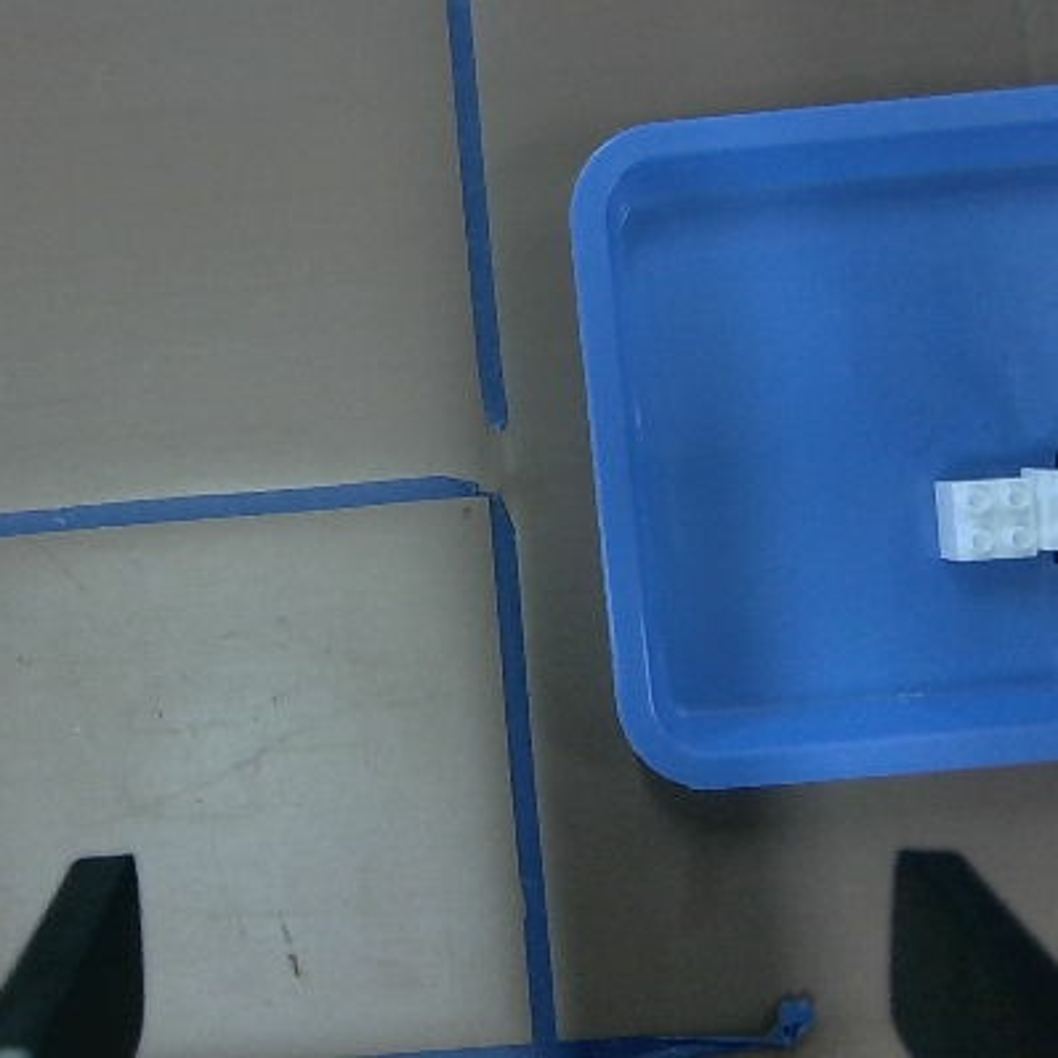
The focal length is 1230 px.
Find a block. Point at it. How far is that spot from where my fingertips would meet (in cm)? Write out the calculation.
Where the fingertips would meet: at (522, 867), depth ≈ 16.0 cm
Block: at (984, 514), depth ≈ 49.7 cm
Forward = object depth - fingertip depth = 49.7 - 16.0 = 33.7 cm
Right of the fingertips ≈ 21.3 cm
Down from the fingertips ≈ -2.1 cm
Straight-line distance = √(forward² + right² + down²) = √(33.7² + 21.3² + (-2.1)²) = 39.9 cm
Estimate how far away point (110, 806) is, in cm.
52.3
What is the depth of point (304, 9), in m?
0.53
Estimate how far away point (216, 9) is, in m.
0.53
